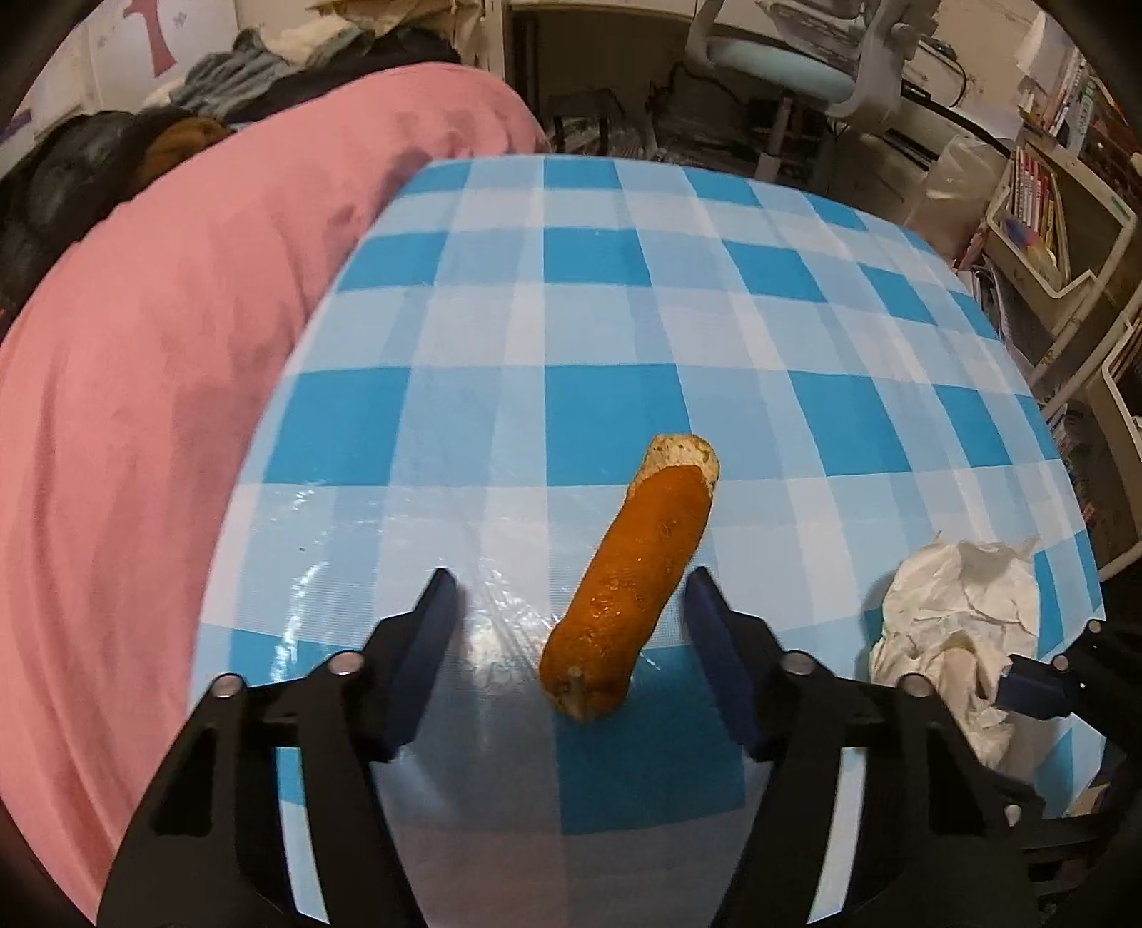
For moving the half-eaten orange sausage at 636,585 to the blue-and-white checked cloth at 614,314, state the direction in the image: up or down.
Options: down | up
Answer: up
If the blue-and-white checked cloth at 614,314 stays put, does the half-eaten orange sausage at 636,585 need a nudge closer to the camera or farther from the camera to meet it?
Options: closer | farther
Answer: farther
Looking at the gripper camera image, is the half-eaten orange sausage at 636,585 narrower than 5cm?
Options: Yes | No
Answer: Yes
